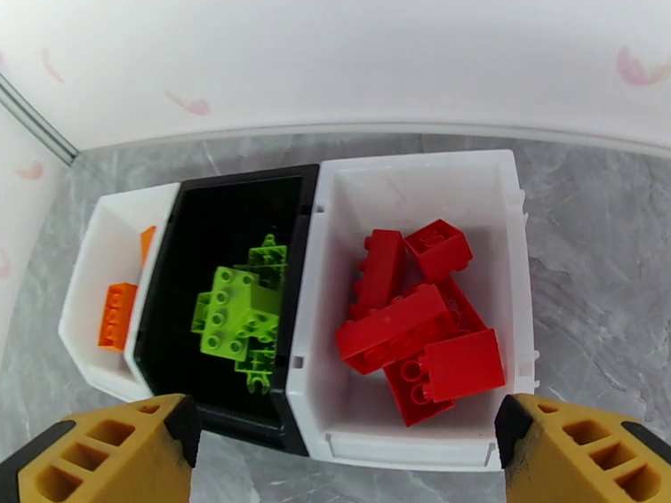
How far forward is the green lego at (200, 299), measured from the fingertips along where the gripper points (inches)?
6 inches ahead.
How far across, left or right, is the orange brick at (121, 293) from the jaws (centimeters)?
About 21 centimeters left.
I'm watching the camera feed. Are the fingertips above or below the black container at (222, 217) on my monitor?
In the photo, the fingertips are below the black container at (222, 217).
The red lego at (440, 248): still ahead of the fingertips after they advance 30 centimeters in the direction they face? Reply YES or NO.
NO
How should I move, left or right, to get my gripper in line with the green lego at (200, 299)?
The green lego at (200, 299)? left.
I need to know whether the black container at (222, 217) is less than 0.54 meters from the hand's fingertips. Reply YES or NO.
YES
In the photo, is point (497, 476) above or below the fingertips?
In the photo, point (497, 476) is below the fingertips.
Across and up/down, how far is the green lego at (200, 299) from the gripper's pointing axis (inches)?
Shift 4 inches left and 3 inches down.
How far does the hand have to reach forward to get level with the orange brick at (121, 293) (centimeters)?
19 centimeters.
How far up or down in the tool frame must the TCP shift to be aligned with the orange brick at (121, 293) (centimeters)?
The gripper should go 10 centimeters down.
